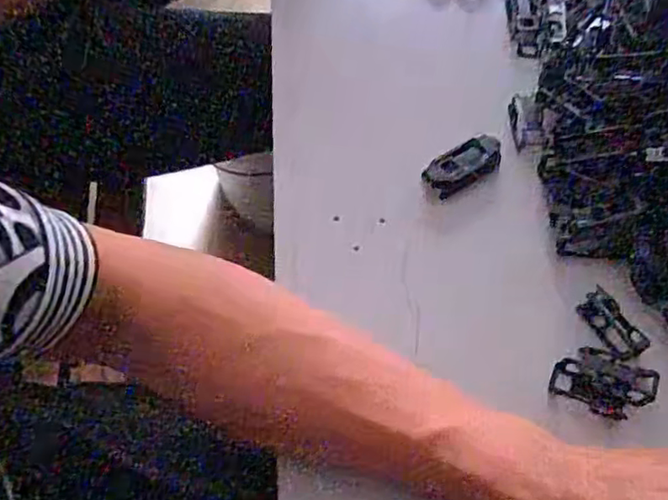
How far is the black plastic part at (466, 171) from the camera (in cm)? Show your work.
Edge pixels: (424, 183), (500, 141)
Real size ≈ 5.3 cm
Size in the image = sqrt((500 - 424)^2 + (183 - 141)^2) = 87 px
Focal length ≈ 620 px
Distance from the camera = focal length * real size / size in the image = 620 * 5.3 / 87 = 37.8 cm
